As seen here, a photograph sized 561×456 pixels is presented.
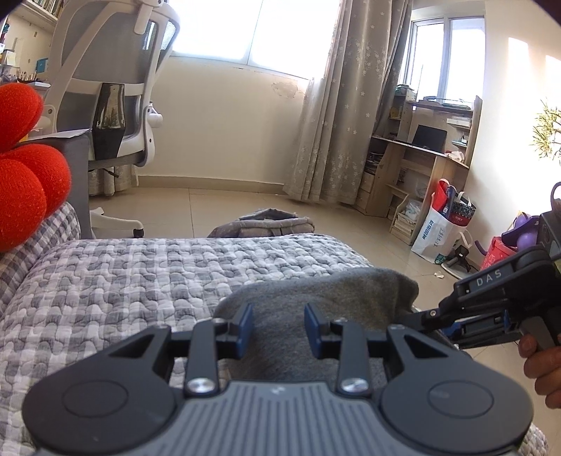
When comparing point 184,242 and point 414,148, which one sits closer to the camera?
point 184,242

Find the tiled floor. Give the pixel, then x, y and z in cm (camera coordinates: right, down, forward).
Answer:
(224, 207), at (-36.2, -27.7, 178.3)

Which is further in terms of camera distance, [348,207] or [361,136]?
[348,207]

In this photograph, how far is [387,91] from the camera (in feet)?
6.755

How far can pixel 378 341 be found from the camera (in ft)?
0.293

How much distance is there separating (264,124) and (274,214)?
5.666ft

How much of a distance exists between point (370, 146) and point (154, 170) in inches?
73.80

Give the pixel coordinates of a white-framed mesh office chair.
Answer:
(112, 76)

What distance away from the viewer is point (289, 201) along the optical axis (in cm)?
219.9

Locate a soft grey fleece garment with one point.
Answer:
(323, 297)

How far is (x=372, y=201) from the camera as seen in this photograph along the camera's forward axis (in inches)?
89.25

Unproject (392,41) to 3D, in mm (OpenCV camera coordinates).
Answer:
(1091, -1948, 1729)

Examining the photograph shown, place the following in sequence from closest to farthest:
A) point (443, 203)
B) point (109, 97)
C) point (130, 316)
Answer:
point (130, 316), point (109, 97), point (443, 203)

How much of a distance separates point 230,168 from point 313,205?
0.774 m

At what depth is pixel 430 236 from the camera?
156.4 cm

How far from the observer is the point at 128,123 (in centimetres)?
78.7

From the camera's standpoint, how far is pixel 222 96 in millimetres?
1801

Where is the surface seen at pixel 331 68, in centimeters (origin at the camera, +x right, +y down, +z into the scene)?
(42.4, -138.9, 167.0)

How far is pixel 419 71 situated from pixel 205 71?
2.060 m

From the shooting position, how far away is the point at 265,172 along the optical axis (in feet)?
7.279
